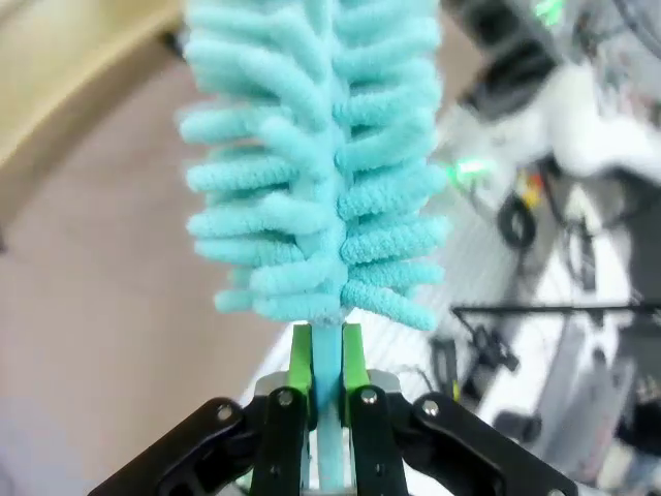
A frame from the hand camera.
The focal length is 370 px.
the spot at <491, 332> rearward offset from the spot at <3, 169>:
45.4 cm.
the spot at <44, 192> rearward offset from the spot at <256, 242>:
34.1 cm.
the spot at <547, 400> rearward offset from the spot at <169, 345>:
30.3 cm.
